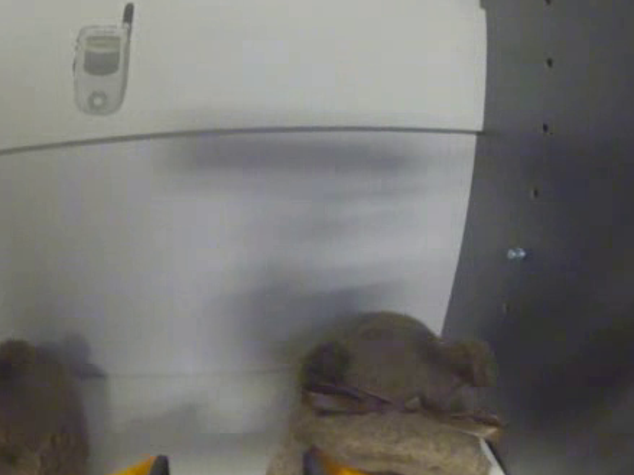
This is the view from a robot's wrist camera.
Q1. distance camera the shoe cabinet at (617, 217)
Give it in centimetres. Return JSON.
A1. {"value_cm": 12.6}

Q2. Could you estimate how far the white shelf at (200, 419) is from the camera in centimetres? Return JSON.
A2. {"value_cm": 21.6}

Q3. What distance separates the white shelf at (200, 419) from the shoe cabinet at (617, 217) in centimetres? Return JSON.
A3. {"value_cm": 21.0}

Q4. I want to know how far pixel (535, 100) is from the camera. Give it in centimetres. Return JSON.
A4. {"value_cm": 16.1}

Q5. Any idea how far pixel (535, 100) is from pixel (169, 288) in centimetres? Return JSON.
A5. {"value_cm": 19.7}

Q6. How big is the depth gap between pixel (81, 249) and pixel (182, 61) in centimetres? Return JSON.
A6. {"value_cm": 2.9}

Q7. how far between pixel (182, 61) and pixel (81, 249)
Give it in centimetres. Return JSON.
A7. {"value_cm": 11.6}

Q8. Range to pixel (169, 288) in centimetres? Return JSON.
A8. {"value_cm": 23.3}

